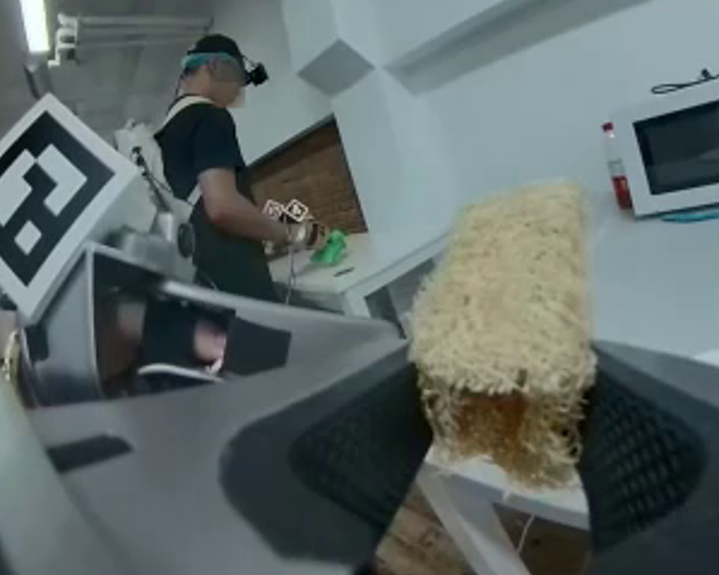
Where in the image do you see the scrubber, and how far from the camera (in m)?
501,328, 0.10 m
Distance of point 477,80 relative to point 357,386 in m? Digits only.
1.45
